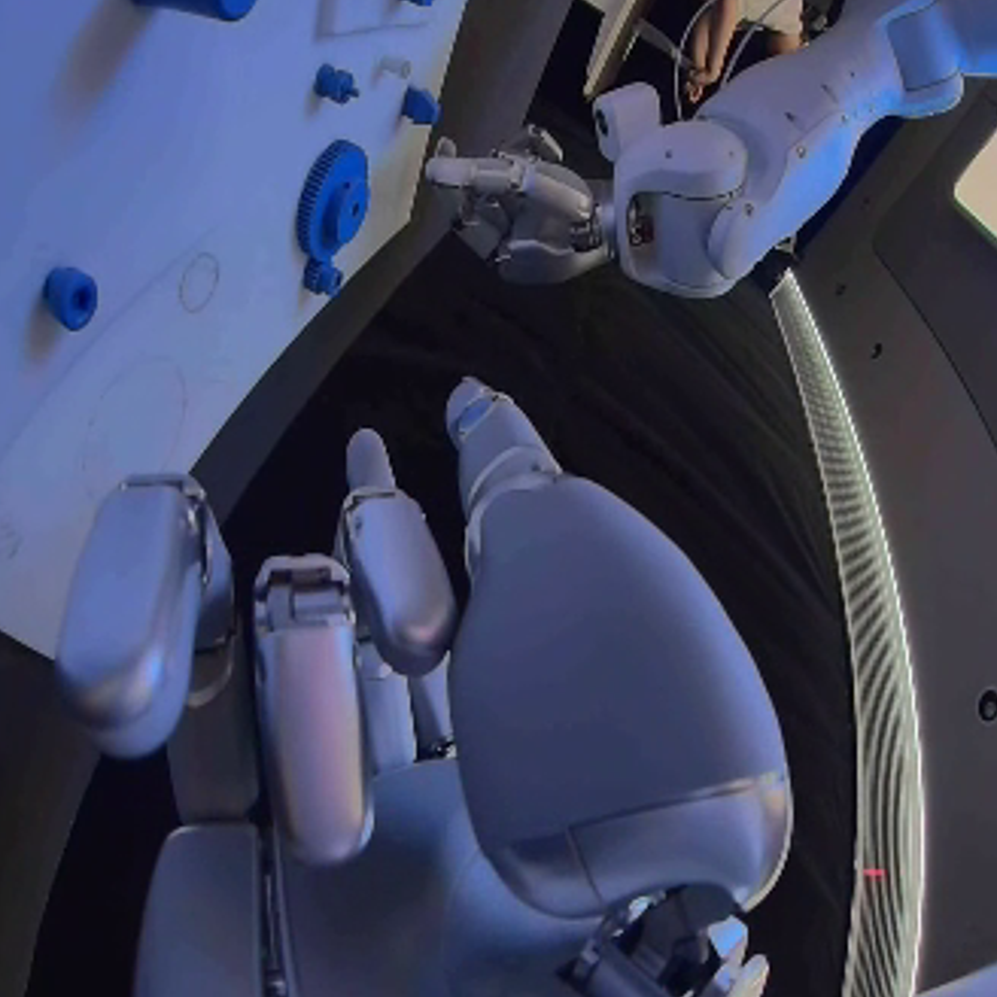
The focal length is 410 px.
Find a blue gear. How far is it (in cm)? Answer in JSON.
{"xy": [332, 211], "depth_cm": 19.9}
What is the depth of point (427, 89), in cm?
24.2
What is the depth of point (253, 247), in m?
0.17
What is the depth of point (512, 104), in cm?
46.0
